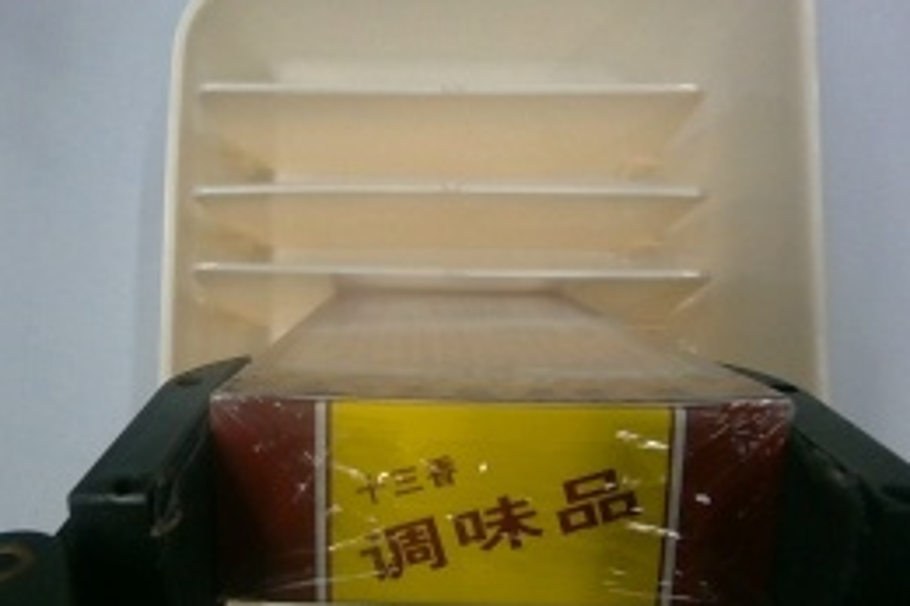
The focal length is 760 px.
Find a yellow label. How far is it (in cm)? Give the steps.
Location: (498, 502)
Edge pixels: (323, 500), (670, 508)
Span in the image = √((670 − 323)² + (508 − 500)²) = 347 px
Actual span ≈ 3.6 cm
Depth = focal length × actual span / span in the image = 760 × 3.6 / 347 = 7.9 cm
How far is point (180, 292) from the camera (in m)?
0.192
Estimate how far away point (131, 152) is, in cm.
24.8
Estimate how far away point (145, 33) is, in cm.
25.1
